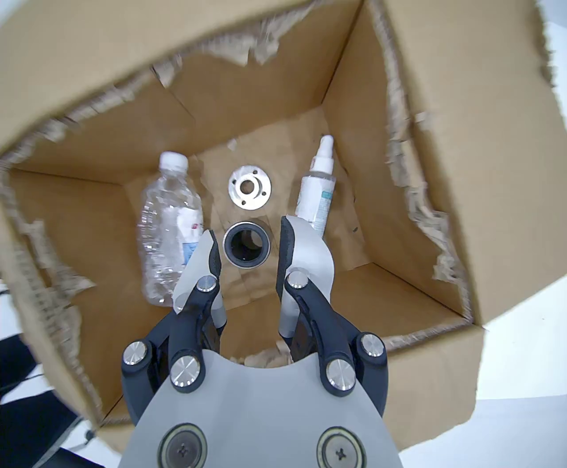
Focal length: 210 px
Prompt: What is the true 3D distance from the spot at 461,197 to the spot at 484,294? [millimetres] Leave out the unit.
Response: 68

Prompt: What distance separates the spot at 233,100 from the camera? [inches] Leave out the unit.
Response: 7.8

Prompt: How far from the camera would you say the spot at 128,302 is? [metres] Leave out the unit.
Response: 0.239

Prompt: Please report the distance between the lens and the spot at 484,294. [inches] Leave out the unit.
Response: 5.1

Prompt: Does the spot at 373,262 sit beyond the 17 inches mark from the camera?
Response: no

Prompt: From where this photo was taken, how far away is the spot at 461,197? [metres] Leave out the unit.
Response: 0.127

